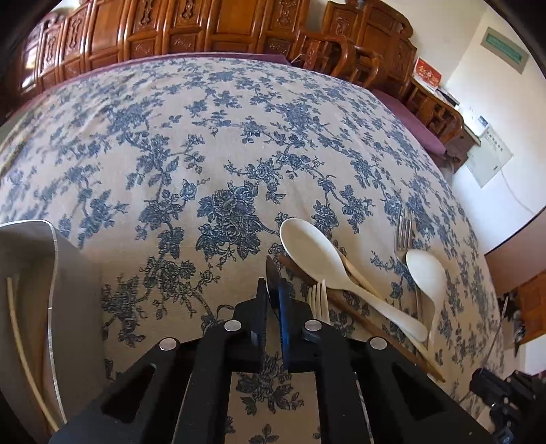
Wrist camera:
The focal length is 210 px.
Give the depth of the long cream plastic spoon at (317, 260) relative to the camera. Approximately 5.6 inches.
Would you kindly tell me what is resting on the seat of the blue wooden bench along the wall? The bench along the wall is actually brown rather than blue, and I can't clearly see what, if anything, is on its seat.
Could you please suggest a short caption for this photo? Gripper above utensils on a floral tablecloth
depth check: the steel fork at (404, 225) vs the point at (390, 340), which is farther It's the steel fork at (404, 225).
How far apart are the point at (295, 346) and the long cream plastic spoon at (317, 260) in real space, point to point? It comes to 3.1 inches.
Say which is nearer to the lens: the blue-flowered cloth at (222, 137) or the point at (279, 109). Pretty sure it's the blue-flowered cloth at (222, 137).
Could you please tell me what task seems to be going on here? The gripper seems to be picking up or sorting utensils on the table.
